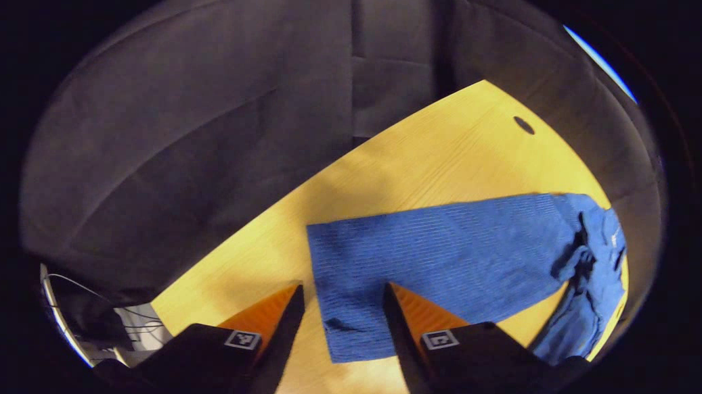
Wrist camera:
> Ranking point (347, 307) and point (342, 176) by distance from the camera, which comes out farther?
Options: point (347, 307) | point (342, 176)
point (342, 176)
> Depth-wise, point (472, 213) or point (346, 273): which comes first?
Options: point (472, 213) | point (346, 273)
point (346, 273)
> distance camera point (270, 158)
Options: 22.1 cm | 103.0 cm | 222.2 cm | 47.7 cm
47.7 cm
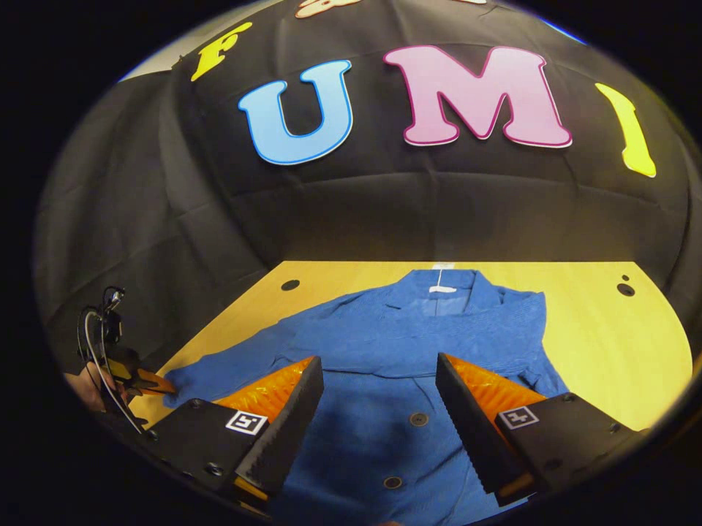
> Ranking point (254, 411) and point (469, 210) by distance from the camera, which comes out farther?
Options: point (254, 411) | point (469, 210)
point (469, 210)
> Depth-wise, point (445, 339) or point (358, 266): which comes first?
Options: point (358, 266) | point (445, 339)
point (445, 339)
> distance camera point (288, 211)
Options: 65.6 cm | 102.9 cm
65.6 cm
